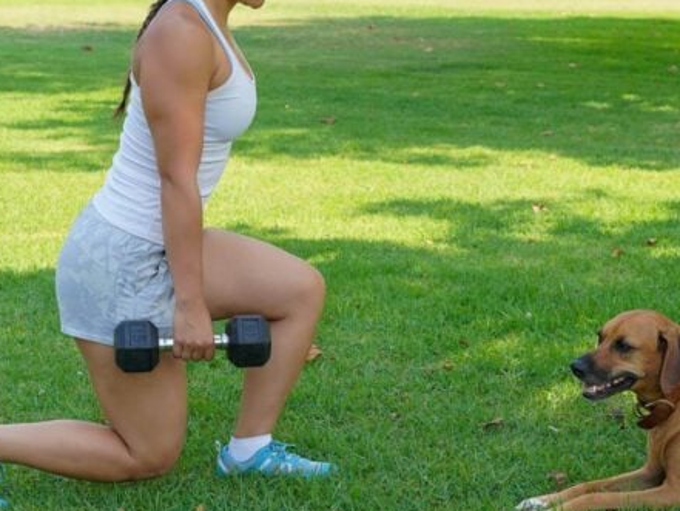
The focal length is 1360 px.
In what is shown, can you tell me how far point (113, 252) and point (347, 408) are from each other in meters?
1.53

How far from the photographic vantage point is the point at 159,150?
4300mm

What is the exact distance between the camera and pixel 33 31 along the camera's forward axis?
2295cm

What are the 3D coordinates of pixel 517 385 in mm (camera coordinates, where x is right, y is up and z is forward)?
(755, -551, 5781)

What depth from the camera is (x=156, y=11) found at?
14.4 ft

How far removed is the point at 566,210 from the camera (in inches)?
353

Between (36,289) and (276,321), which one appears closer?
(276,321)

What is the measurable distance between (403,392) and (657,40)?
54.8ft

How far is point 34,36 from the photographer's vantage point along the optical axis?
871 inches

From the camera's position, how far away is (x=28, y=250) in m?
8.21

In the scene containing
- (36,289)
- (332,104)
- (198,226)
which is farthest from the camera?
(332,104)

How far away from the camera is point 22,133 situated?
12435 mm

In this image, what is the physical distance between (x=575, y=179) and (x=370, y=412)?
195 inches

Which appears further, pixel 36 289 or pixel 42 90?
pixel 42 90

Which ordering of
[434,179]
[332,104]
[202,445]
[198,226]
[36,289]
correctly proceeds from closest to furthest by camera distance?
1. [198,226]
2. [202,445]
3. [36,289]
4. [434,179]
5. [332,104]

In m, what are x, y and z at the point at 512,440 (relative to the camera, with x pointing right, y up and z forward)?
(0.66, -0.71, 5.20)

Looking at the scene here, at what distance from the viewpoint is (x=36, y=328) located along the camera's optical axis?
6.73m

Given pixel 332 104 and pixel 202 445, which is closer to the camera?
pixel 202 445

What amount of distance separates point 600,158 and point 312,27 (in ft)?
44.3

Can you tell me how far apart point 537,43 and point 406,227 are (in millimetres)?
12702

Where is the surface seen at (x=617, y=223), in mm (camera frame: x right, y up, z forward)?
(1777, 204, 8600)

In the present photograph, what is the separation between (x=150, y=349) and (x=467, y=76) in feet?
41.4

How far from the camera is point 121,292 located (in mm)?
4457
